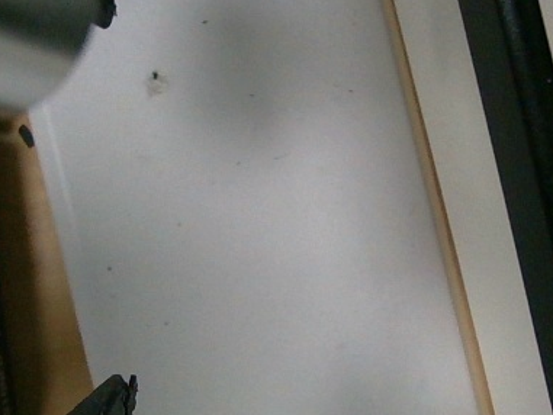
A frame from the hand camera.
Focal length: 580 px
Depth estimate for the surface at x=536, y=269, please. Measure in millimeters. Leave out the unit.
93
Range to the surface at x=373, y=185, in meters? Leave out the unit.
0.260
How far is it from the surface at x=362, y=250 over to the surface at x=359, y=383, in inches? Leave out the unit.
2.3
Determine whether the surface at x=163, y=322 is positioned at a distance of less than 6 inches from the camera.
nope
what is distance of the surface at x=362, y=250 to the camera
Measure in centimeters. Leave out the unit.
25.6
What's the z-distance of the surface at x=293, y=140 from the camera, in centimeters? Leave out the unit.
26.0
